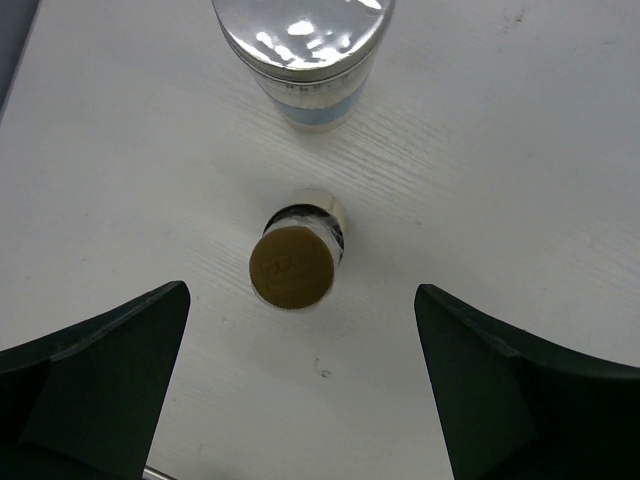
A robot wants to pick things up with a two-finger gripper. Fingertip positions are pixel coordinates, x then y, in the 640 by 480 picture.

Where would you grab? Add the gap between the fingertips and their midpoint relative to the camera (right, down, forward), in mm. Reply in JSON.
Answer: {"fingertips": [[240, 225], [357, 277]], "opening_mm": 50, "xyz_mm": [-6, 2, 152]}

